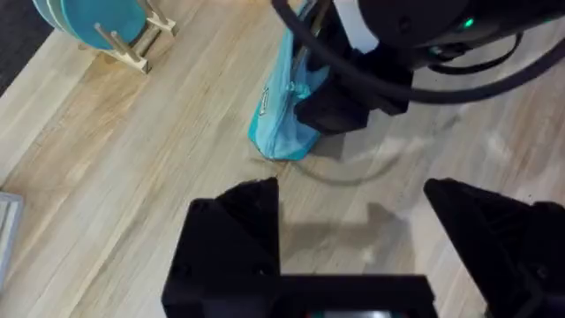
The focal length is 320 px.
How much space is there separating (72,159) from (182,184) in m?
0.15

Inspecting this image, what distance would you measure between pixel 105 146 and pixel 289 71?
271 mm

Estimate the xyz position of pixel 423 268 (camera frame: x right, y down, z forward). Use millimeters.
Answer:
(163, 121, 365)

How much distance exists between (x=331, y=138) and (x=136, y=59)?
0.920ft

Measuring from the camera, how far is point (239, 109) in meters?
0.43

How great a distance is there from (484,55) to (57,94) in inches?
22.95

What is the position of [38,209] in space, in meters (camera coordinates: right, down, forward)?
(-0.309, 0.061, 0.411)

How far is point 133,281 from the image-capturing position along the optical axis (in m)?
0.38

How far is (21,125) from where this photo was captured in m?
0.44

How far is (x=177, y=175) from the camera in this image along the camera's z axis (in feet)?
1.35

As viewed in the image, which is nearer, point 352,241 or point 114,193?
point 352,241

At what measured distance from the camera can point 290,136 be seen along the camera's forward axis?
35.8 centimetres

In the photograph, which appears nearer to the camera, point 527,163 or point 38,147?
point 527,163

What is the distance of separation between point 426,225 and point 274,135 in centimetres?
20.7

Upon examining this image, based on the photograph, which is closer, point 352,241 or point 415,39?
point 415,39

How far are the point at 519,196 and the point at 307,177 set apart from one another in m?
0.25

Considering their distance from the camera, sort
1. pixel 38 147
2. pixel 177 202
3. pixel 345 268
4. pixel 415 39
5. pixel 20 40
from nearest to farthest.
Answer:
1. pixel 415 39
2. pixel 345 268
3. pixel 177 202
4. pixel 38 147
5. pixel 20 40

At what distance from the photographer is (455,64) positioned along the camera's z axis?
1.385 ft

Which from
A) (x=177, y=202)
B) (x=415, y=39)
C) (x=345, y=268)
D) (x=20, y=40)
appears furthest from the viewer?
(x=20, y=40)

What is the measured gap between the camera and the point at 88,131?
43.4 cm

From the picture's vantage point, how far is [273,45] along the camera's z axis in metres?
0.45

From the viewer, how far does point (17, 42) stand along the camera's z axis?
1528 millimetres

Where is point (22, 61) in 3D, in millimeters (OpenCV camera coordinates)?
(-1201, -470, 1498)
